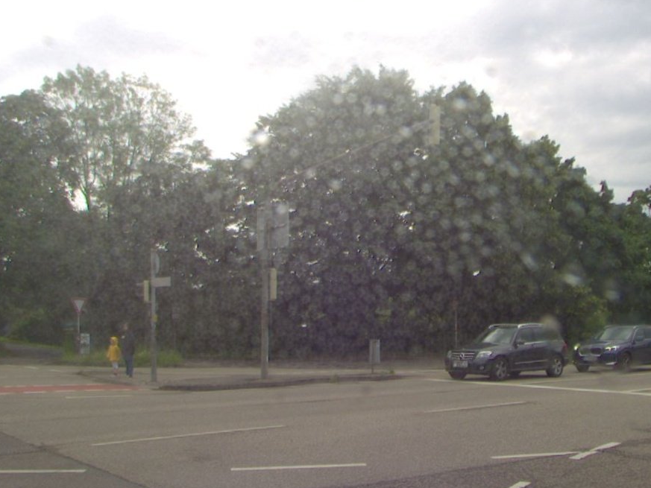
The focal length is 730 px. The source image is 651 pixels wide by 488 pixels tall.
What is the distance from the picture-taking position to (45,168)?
3757 centimetres

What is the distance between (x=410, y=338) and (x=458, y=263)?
6473 millimetres

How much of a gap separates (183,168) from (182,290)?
8068 millimetres

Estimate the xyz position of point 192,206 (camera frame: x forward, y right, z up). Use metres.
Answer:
(37.28, -6.70, 1.77)

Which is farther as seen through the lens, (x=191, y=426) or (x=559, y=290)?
(x=559, y=290)

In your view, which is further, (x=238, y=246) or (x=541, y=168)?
(x=541, y=168)

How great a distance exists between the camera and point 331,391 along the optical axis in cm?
1798

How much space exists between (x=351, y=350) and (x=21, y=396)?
22977mm

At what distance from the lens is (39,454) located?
337 inches

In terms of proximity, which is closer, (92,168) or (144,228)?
(144,228)

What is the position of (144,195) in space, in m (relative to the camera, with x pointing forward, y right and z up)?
(37.11, -9.00, 2.28)

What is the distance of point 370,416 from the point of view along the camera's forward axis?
40.1 feet

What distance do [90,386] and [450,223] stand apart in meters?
19.3

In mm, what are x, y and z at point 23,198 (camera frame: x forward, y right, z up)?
(36528, -14739, 2059)

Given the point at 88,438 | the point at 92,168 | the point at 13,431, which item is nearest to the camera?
the point at 88,438

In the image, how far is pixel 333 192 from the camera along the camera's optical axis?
127ft

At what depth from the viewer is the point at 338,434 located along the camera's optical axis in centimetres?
1016

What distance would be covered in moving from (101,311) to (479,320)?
22305 millimetres

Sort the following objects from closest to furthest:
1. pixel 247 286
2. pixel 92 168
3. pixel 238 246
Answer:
pixel 247 286 < pixel 238 246 < pixel 92 168

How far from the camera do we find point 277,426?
10969 mm

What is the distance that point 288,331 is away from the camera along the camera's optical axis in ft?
122

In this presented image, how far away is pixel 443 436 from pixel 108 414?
6060 millimetres

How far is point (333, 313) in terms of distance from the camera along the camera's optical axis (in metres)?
37.7
